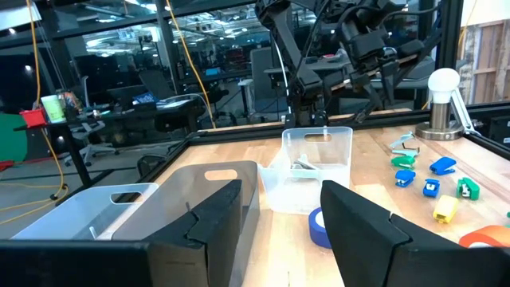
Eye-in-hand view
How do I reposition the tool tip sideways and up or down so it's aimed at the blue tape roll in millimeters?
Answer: right by 70 mm, down by 169 mm
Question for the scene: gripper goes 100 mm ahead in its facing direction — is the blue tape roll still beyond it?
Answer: yes
